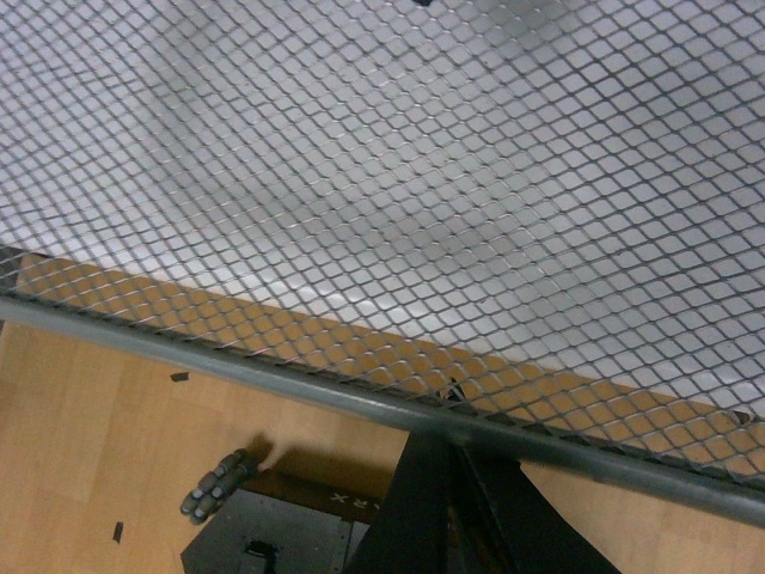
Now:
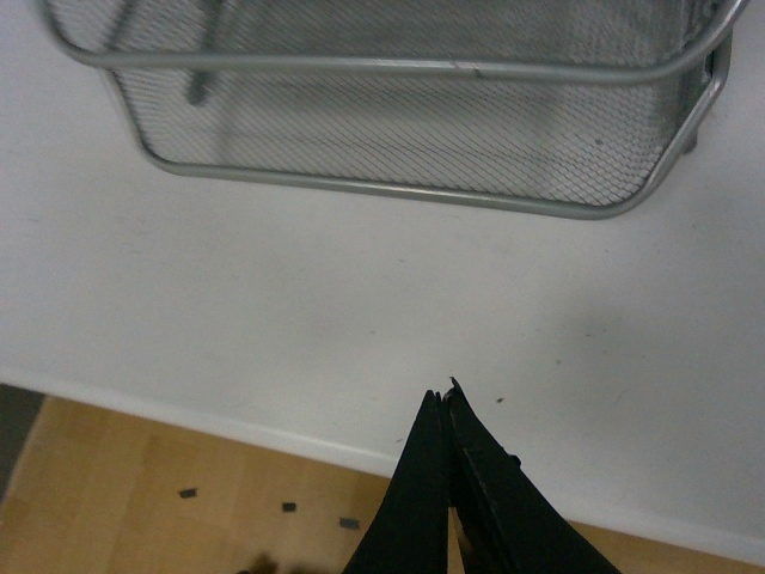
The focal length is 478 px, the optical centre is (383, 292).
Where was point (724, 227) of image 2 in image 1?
out of view
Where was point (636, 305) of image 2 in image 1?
out of view
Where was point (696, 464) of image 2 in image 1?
out of view
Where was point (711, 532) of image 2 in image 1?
out of view
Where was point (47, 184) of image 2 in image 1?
out of view
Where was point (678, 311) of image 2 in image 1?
out of view
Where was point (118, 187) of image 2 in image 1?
out of view
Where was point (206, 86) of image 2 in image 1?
out of view
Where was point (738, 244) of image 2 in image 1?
out of view
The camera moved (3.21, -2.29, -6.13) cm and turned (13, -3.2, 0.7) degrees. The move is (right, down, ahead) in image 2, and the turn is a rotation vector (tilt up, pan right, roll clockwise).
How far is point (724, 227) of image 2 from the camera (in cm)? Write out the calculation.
In image 1: out of view, so can't triangulate
Estimated depth ≈ 21.6 cm
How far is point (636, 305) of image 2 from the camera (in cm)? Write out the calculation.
In image 1: out of view, so can't triangulate
Estimated depth ≈ 21.6 cm
